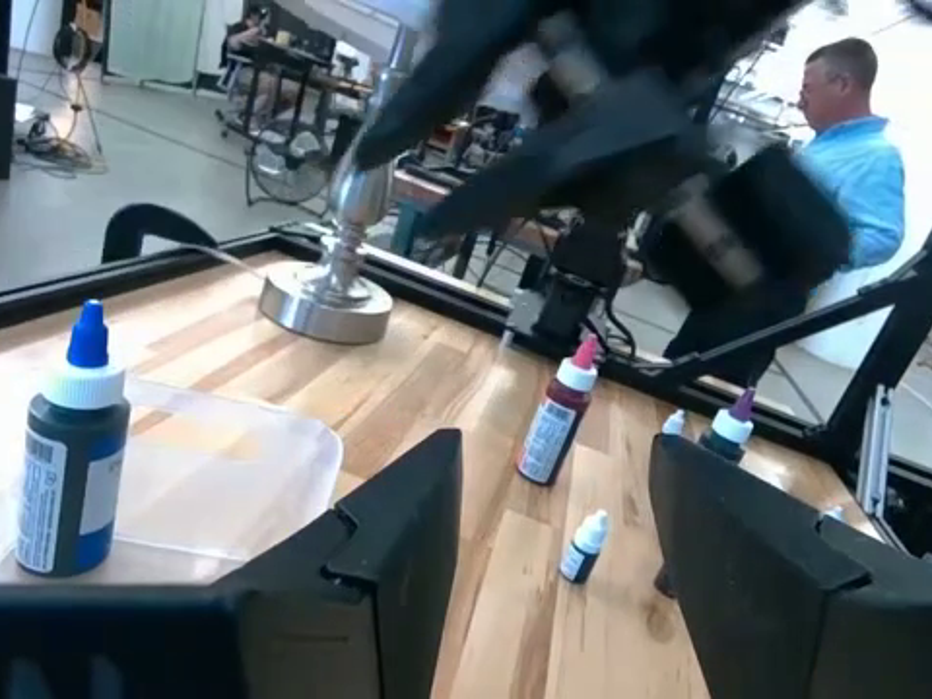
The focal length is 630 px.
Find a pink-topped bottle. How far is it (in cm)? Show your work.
Location: (569, 391)
Opposite edges: (530, 480), (594, 338)
Span in the image = √((594 − 530)² + (480 − 338)²) = 156 px
True span ≈ 12.0 cm
Distance from the camera = focal length × true span / span in the image = 630 × 12.0 / 156 = 48.5 cm
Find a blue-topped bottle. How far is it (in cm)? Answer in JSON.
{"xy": [76, 408], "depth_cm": 24.7}
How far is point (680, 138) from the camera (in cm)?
18.1
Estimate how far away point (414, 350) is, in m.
0.651
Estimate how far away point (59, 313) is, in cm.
47.4
